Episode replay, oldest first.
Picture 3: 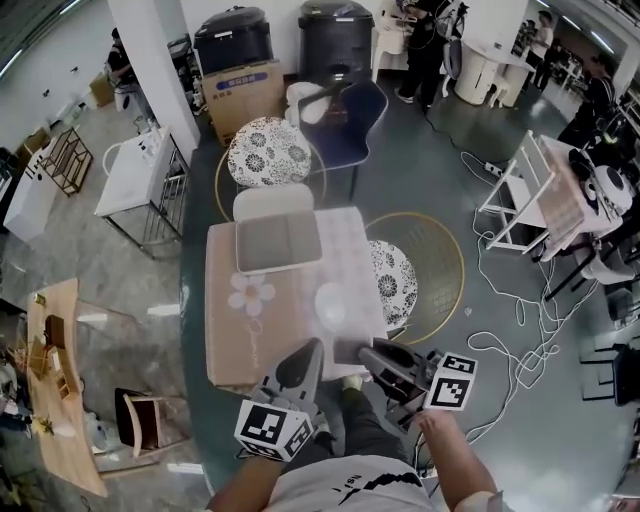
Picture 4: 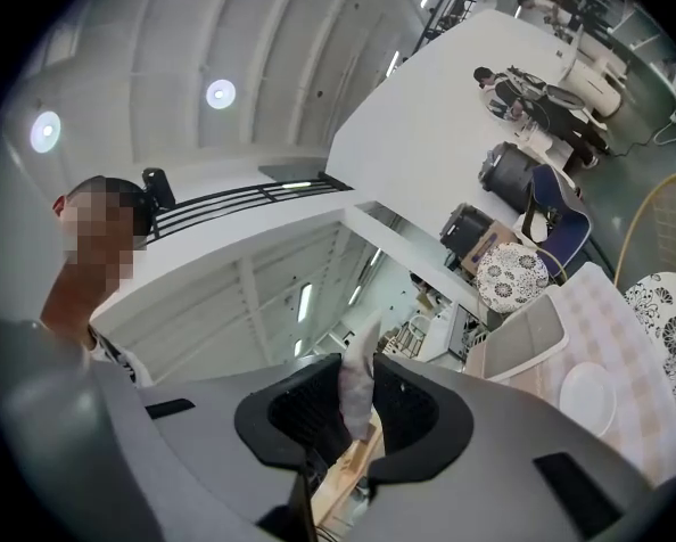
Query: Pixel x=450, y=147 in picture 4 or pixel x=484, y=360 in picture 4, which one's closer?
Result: Pixel x=484, y=360 in picture 4
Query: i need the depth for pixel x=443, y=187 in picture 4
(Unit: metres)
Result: Approximately 2.09 m
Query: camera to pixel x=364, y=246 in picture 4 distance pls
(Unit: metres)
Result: Approximately 4.68 m
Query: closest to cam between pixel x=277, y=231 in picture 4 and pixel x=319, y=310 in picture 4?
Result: Pixel x=277, y=231 in picture 4
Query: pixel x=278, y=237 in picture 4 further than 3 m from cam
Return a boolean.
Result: False
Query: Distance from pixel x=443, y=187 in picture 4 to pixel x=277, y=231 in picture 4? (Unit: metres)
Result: Approximately 2.32 m
